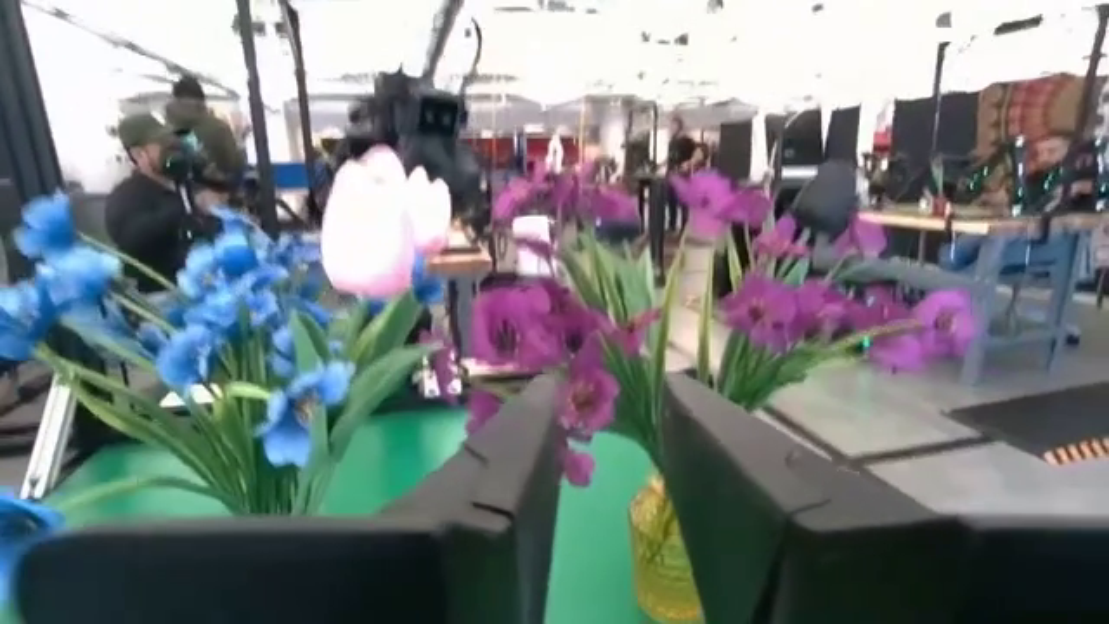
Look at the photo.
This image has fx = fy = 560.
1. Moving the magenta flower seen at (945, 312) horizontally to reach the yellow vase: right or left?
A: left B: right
A: left
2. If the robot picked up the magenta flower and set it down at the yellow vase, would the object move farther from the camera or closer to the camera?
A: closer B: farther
B: farther
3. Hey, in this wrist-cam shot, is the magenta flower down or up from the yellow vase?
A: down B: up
B: up
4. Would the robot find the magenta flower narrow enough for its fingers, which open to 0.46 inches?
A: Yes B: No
B: No
